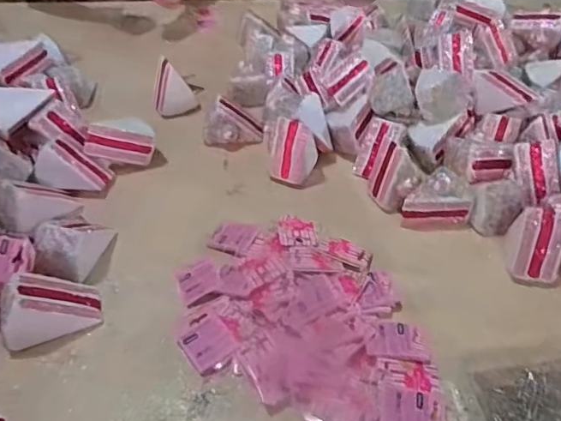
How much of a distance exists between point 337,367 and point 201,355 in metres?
0.14

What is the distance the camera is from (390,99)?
0.69 meters

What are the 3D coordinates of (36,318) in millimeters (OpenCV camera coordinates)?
(-242, 107, 511)

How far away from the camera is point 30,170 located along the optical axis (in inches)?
27.15

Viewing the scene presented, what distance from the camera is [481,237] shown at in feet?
2.05

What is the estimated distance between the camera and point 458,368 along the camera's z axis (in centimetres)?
49.1

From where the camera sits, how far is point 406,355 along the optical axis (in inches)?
19.31

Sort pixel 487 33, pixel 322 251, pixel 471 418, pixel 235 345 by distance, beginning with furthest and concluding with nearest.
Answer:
1. pixel 487 33
2. pixel 322 251
3. pixel 235 345
4. pixel 471 418

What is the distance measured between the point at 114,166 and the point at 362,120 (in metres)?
0.38

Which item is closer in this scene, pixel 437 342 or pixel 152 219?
pixel 437 342

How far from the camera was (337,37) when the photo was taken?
2.963 ft

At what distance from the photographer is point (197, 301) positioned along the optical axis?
1.815 feet

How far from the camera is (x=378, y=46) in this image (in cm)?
77.6

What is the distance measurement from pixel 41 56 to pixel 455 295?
2.381ft

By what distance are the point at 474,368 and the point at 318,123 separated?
386mm

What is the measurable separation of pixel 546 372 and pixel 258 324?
0.975 ft

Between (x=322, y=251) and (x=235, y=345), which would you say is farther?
(x=322, y=251)

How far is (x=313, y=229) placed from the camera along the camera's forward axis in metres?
0.63

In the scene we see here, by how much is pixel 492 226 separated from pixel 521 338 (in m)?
0.15

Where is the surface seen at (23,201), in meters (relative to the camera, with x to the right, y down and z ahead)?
(-0.309, -0.012, 0.615)

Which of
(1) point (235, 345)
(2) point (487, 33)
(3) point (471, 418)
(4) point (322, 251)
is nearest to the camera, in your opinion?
(3) point (471, 418)

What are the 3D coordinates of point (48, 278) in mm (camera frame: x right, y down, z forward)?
(-247, 72, 547)

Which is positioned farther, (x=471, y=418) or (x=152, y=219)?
(x=152, y=219)
